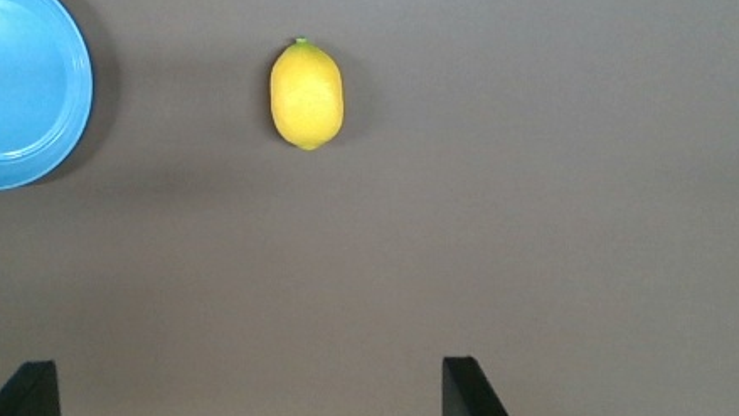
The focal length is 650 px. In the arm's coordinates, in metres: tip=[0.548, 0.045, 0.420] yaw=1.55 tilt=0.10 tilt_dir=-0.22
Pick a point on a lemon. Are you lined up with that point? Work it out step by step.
Lemon: pixel (303, 81)
Spot straight below the gripper: (286, 108)
Error right in the picture ≈ 0.014 m
Error up in the picture ≈ 0.022 m
Picture right, in the arm's axes = (cos(yaw), sin(yaw)) = (cos(1.55), sin(1.55)) = (0.021, 1.000)
Picture up, in the arm's axes = (-sin(yaw), cos(yaw)) = (-1.000, 0.021)
Move = error right * picture right + error up * picture up = 0.014 * (0.021, 1.000) + 0.022 * (-1.000, 0.021) = (-0.022, 0.014) m
New position = tip + move = (0.548, 0.045) + (-0.022, 0.014) = (0.526, 0.059) m
Distance to move = sqrt((-0.022)^2 + 0.014^2) = 0.026 m
Lined up (within 0.02 m)? 0.026 >= 0.02, so no
